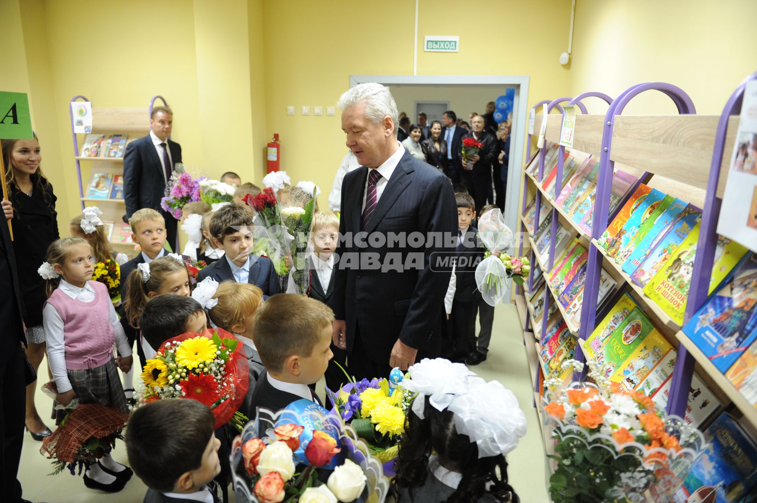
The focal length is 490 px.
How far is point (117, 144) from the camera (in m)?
5.86
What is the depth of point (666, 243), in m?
1.51
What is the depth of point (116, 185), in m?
5.94
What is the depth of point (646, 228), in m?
1.71
